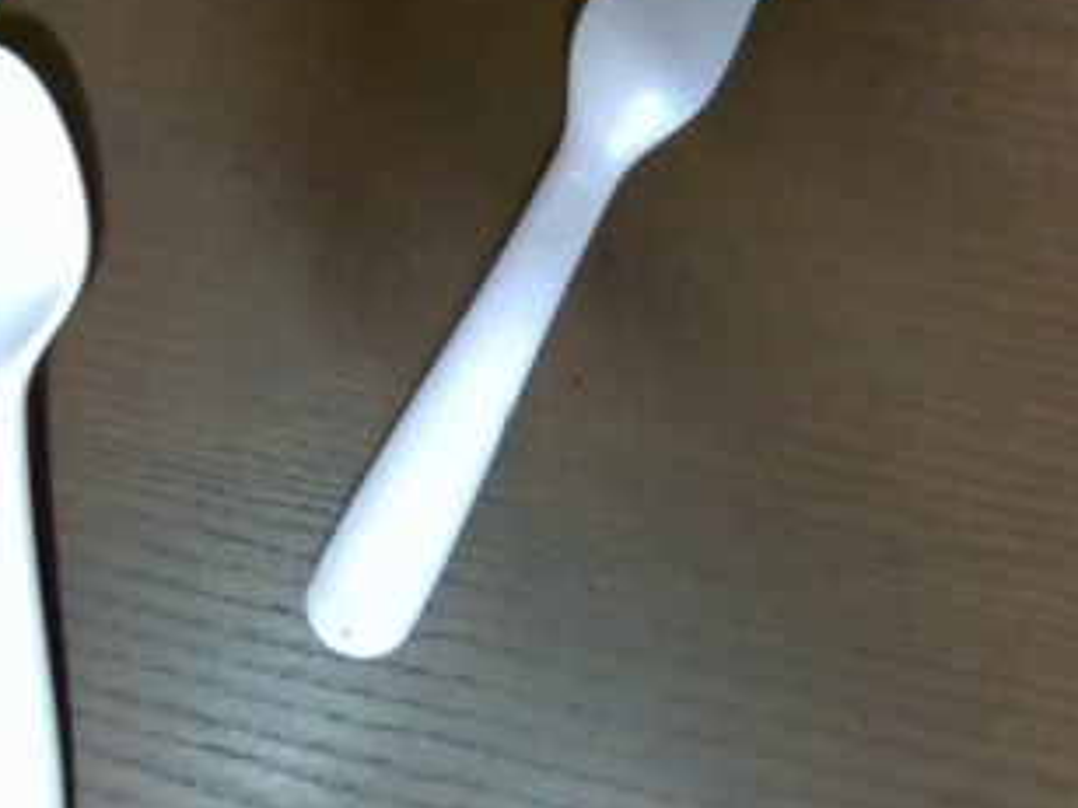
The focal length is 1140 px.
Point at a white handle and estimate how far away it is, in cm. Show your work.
Location: (400, 526)
Opposite edges: (340, 652), (575, 155)
Size in the image = √((575 − 340)² + (652 − 155)²) = 550 px
Real size ≈ 10.1 cm
Depth = focal length × real size ÷ size in the image = 1140 × 10.1 ÷ 550 = 20.9 cm
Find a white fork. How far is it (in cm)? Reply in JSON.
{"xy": [610, 138], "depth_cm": 19.4}
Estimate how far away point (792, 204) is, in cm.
20.4
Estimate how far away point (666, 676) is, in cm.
22.8
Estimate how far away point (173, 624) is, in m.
0.227
